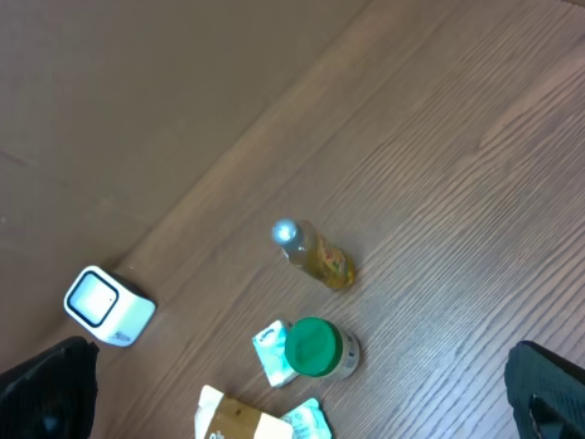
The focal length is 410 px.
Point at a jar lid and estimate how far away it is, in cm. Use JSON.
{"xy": [313, 345], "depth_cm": 47.0}
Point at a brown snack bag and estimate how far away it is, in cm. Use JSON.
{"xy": [227, 419], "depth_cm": 50.0}
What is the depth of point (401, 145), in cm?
62.1
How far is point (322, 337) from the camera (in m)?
0.469
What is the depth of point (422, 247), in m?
0.544
